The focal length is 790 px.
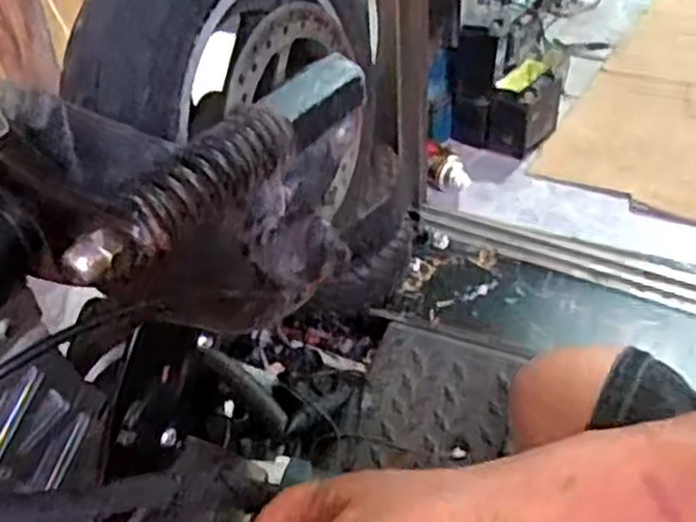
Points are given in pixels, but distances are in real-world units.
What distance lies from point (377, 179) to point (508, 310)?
263mm

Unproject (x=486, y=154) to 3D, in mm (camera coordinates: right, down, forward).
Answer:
(249, -193, 1444)

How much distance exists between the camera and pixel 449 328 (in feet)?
3.676

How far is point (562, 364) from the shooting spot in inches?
23.29

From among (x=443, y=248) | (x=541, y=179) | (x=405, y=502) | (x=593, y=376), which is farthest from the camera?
(x=541, y=179)

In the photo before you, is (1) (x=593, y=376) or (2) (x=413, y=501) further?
(1) (x=593, y=376)

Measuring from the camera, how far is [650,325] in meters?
1.102

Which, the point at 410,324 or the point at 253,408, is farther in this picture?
the point at 410,324

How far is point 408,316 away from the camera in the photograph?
3.758ft

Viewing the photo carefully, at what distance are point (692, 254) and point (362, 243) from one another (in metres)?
0.512

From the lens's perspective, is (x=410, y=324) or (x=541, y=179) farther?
(x=541, y=179)

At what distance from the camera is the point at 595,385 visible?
1.896 ft

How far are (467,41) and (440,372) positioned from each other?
612mm

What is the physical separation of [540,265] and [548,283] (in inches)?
1.66

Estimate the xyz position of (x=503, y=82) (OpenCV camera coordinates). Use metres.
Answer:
(0.276, -0.319, 1.426)

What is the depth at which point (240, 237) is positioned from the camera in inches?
16.26

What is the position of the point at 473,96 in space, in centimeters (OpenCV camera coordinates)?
(22.0, -29.0, 140.0)

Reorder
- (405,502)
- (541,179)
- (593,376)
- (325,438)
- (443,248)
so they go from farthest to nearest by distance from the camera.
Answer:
(541,179), (443,248), (325,438), (593,376), (405,502)

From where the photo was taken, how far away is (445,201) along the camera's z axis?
1.355 m

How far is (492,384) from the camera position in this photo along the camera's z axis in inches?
41.13

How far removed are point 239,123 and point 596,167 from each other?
1149mm

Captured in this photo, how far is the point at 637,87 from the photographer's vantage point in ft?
5.538

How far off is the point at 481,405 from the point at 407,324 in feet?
0.530
